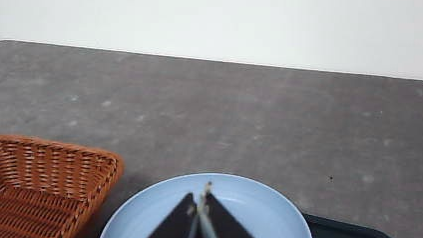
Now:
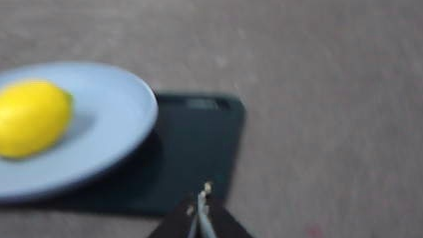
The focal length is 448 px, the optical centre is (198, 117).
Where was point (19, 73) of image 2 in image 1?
[182, 180]
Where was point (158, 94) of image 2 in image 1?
[308, 219]
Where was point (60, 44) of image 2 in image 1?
[208, 134]
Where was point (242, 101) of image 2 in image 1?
[394, 236]
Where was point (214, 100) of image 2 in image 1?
[366, 236]
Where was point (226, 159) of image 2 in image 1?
out of view
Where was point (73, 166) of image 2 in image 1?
out of view
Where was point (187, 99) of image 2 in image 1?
[336, 226]
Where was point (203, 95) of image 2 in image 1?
[353, 224]
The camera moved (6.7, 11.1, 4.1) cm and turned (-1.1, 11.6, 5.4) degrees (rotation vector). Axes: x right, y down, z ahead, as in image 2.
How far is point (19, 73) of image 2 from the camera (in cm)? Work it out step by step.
In image 1: (182, 180)
Lens distortion: small
Without the rotation = (182, 180) rotated by (1.1, -11.6, -5.4) degrees = (95, 178)
Disparity in y = 178 − 73 = 105 px
Pixels from centre = 178 − 117 = 61 px
Depth = (focal length × move down − pixels from centre × move ahead) ÷ disparity = (448 × 11.1 − 61 × 4.1) ÷ 105 = (4972.8 − 250.1) ÷ 105 = 4722.7 ÷ 105 = 45.0 cm
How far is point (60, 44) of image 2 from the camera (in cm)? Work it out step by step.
In image 1: (208, 134)
Lens distortion: small
Without the rotation = (208, 134) rotated by (1.1, -11.6, -5.4) degrees = (118, 129)
Disparity in y = 129 − 44 = 85 px
Pixels from centre = 129 − 117 = 12 px
Depth = (focal length × move down − pixels from centre × move ahead) ÷ disparity = (448 × 11.1 − 12 × 4.1) ÷ 85 = (4972.8 − 49.2) ÷ 85 = 4923.6 ÷ 85 = 57.9 cm
